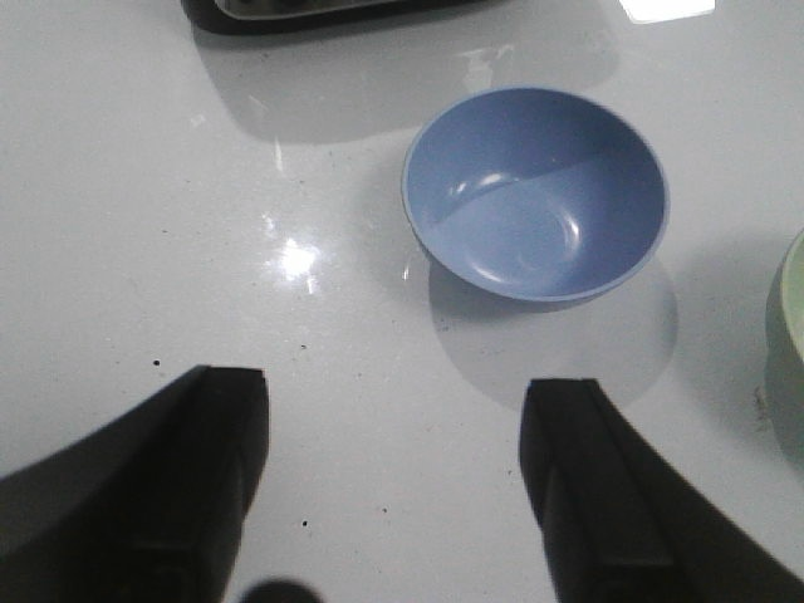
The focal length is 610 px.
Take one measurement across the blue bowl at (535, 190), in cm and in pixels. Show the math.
Real size ≈ 13.1 cm
Edges: (402, 195), (667, 195)
Size in pixels = 667 − 402 = 265 px
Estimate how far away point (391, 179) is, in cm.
38.4
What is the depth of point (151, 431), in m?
0.09
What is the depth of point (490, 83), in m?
0.42
